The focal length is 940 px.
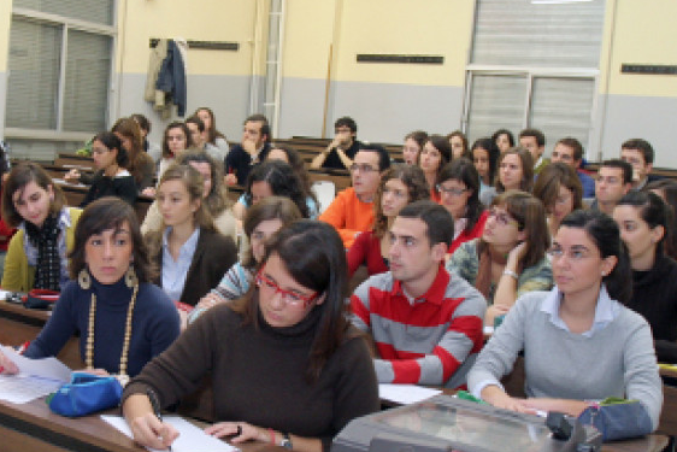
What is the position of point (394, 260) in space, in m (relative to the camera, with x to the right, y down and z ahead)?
(0.17, 0.11, 2.92)

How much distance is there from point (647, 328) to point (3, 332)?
211cm

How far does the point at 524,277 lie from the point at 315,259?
1.92 meters

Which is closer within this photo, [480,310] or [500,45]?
[480,310]

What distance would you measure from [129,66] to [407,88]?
132 inches

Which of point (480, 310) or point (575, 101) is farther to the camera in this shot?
point (575, 101)

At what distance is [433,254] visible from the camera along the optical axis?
2943 mm

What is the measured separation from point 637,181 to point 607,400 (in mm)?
4241

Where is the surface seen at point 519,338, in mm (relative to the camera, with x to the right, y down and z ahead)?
(521, 329, 2832)

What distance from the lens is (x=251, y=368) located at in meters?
2.16

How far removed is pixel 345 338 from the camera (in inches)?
84.0

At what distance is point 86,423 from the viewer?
6.48ft

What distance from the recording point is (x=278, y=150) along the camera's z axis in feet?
20.0

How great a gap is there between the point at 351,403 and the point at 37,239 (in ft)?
7.36

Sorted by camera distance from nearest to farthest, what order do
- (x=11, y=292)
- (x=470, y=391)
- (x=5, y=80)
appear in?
(x=470, y=391) → (x=11, y=292) → (x=5, y=80)

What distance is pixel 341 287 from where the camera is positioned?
209 centimetres

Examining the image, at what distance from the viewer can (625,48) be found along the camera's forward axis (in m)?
10.5

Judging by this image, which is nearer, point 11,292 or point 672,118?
point 11,292

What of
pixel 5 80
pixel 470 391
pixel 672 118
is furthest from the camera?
pixel 672 118

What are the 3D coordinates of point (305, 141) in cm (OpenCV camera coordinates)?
(-39, -95, 1076)

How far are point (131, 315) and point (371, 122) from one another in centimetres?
929

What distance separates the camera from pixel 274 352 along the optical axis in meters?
2.14

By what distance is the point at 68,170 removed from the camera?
7.85m
